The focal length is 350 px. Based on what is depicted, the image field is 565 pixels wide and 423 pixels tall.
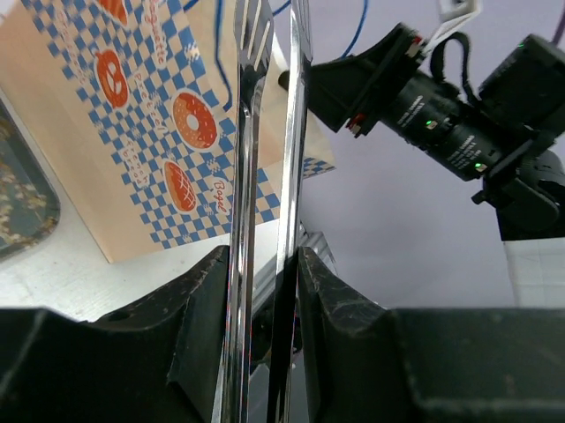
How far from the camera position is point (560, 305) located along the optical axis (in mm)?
351

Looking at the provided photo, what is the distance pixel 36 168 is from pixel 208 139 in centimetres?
24.7

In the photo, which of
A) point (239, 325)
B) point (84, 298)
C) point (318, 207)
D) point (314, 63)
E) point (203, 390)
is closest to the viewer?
point (203, 390)

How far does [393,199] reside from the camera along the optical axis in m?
0.74

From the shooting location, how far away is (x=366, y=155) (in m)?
0.72

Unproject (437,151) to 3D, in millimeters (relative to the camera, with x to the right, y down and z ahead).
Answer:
(147, -58, 313)

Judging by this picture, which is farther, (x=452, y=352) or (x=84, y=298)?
(x=84, y=298)

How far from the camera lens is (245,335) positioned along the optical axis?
13.4 cm

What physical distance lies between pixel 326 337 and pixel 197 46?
0.785ft

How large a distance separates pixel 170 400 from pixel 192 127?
23.8 centimetres

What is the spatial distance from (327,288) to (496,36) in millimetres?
612

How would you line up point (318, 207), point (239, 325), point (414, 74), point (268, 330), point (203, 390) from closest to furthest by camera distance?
1. point (203, 390)
2. point (239, 325)
3. point (414, 74)
4. point (268, 330)
5. point (318, 207)

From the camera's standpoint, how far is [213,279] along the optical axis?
0.377 feet

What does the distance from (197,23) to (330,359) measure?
24.9 cm

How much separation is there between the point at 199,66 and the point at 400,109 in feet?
0.57

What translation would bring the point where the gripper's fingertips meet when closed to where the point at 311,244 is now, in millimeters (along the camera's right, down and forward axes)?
(89, 54, 677)

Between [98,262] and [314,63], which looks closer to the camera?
[98,262]

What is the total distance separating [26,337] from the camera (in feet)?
0.12

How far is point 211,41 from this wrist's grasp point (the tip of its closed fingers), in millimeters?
171

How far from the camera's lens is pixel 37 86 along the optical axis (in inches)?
13.81

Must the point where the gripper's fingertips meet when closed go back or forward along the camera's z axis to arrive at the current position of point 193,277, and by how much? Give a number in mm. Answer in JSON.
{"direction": "back", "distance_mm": 44}

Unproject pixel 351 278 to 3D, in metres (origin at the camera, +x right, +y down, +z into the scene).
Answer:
(0.193, 0.161, 0.882)

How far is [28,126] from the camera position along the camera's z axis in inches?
15.11

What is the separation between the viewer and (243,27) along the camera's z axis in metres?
0.15

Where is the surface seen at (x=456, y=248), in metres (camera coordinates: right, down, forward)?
(0.378, 0.071, 0.719)

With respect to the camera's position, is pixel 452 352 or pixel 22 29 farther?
pixel 22 29

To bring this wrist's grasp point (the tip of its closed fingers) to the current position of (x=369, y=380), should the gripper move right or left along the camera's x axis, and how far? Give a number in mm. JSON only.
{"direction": "right", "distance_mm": 18}
